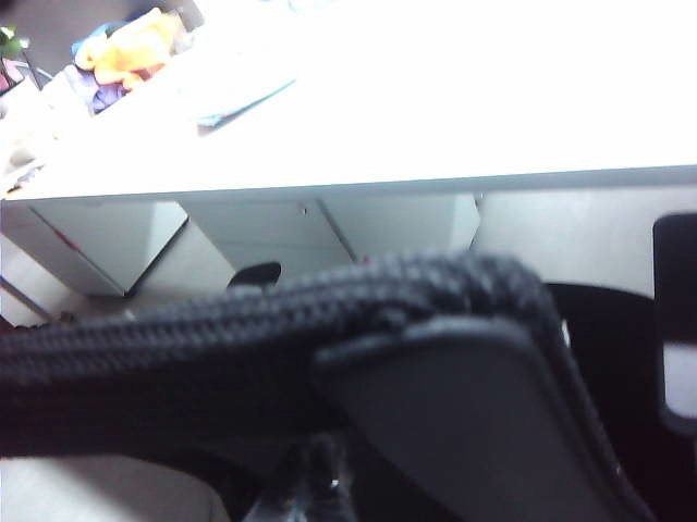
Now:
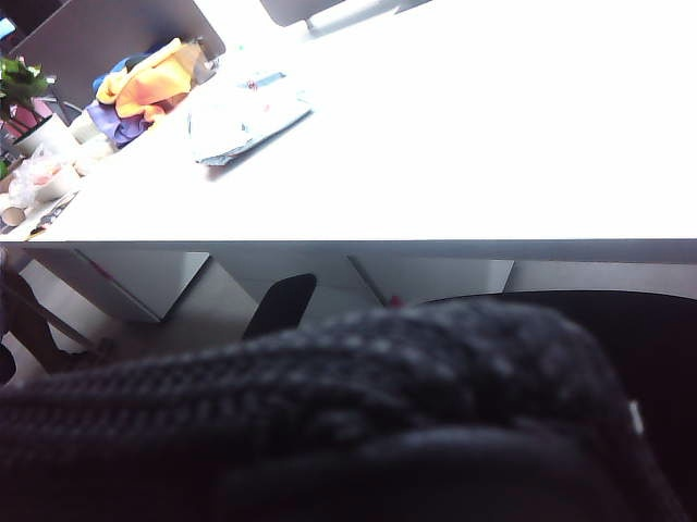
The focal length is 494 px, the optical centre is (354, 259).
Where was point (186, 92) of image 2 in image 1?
[164, 63]
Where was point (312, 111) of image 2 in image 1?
[293, 81]
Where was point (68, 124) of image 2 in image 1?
[39, 89]
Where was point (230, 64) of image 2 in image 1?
[209, 37]
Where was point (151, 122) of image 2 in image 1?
[129, 89]
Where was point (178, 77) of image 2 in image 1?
[157, 47]
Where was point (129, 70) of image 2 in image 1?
[108, 36]
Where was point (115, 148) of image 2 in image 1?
[92, 113]
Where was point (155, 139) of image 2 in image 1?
[135, 104]
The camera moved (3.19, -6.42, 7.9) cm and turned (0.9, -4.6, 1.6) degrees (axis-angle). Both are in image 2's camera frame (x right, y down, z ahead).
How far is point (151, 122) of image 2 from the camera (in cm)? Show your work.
In image 1: (129, 89)
Lens distortion: small
Corrected for the turn = (129, 89) rotated by (-0.9, 4.6, -1.6) degrees = (172, 109)
Shift in x = 172 - 151 = 21 px
Pixels from centre = 172 - 354 = -182 px
Depth = (focal length * move right - pixels from centre * move ahead) / shift = (494 * 3.19 - (-182) * 7.9) / 21 = (1575.86 - (-1437.8)) / 21 = 3013.66 / 21 = 143.5 cm
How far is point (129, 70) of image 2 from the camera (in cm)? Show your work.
In image 1: (108, 36)
Lens distortion: small
Corrected for the turn = (108, 36) rotated by (-0.9, 4.6, -1.6) degrees = (151, 59)
Shift in x = 151 - 129 = 22 px
Pixels from centre = 151 - 354 = -203 px
Depth = (focal length * move right - pixels from centre * move ahead) / shift = (494 * 3.19 - (-203) * 7.9) / 22 = (1575.86 - (-1603.7)) / 22 = 3179.56 / 22 = 144.5 cm
